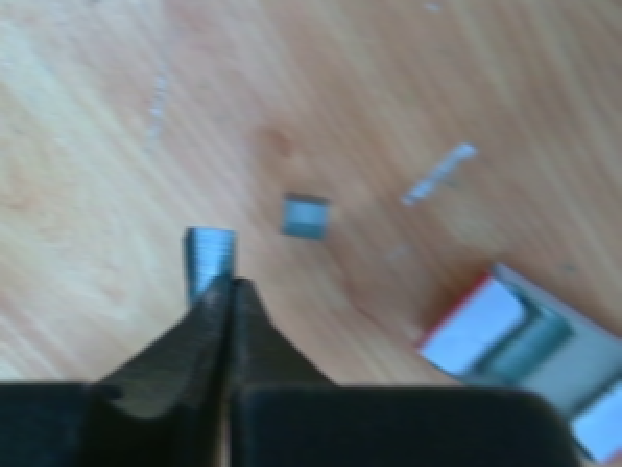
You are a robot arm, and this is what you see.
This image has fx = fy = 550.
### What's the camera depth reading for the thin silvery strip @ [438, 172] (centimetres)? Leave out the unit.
17.0

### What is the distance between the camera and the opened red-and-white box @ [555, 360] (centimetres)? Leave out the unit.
18.6

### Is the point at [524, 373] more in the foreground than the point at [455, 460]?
no

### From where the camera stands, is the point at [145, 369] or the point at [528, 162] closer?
point at [145, 369]

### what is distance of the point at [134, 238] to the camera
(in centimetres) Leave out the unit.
19.3

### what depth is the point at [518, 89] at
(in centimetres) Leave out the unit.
15.7

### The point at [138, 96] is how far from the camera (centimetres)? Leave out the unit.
16.9

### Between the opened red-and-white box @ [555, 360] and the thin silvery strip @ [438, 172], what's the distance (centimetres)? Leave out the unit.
7.4

